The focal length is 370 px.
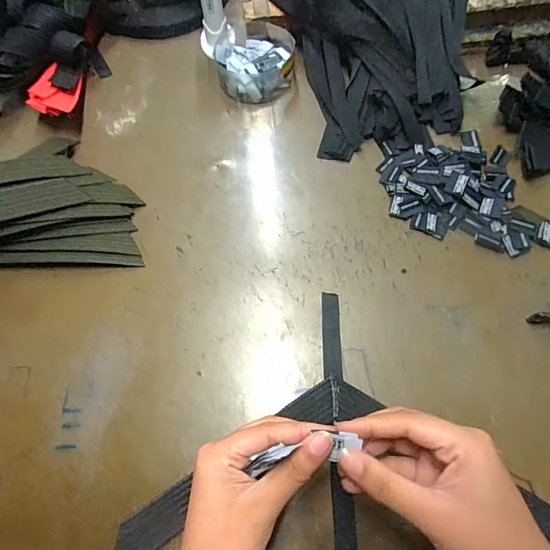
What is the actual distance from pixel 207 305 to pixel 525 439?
299 millimetres

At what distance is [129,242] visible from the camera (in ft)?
1.288

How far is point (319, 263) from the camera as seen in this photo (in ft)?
1.222

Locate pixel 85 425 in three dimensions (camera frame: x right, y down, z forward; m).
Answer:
(-0.165, 0.132, 0.323)

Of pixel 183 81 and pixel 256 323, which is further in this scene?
pixel 183 81

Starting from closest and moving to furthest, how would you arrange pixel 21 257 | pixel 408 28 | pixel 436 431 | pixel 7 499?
pixel 436 431
pixel 7 499
pixel 21 257
pixel 408 28

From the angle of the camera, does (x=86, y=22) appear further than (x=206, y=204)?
Yes

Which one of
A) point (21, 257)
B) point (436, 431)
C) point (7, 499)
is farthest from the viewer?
point (21, 257)

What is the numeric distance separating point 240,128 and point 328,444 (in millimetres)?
372

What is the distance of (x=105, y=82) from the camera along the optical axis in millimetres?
494

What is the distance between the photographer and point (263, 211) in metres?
0.402

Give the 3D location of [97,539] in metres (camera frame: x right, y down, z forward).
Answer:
(-0.140, 0.209, 0.291)

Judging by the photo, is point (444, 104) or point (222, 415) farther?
point (444, 104)

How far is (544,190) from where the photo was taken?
40.0 cm

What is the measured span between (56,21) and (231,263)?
40.3cm

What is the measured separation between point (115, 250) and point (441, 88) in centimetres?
41.6

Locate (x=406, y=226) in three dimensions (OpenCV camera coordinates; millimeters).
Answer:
(137, -50, 385)

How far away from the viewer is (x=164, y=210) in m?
0.407

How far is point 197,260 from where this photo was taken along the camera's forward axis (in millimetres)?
383

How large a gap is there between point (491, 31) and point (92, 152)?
515 millimetres

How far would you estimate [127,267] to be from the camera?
1.261 feet

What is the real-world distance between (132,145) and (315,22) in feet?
0.902

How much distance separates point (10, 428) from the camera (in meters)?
0.326
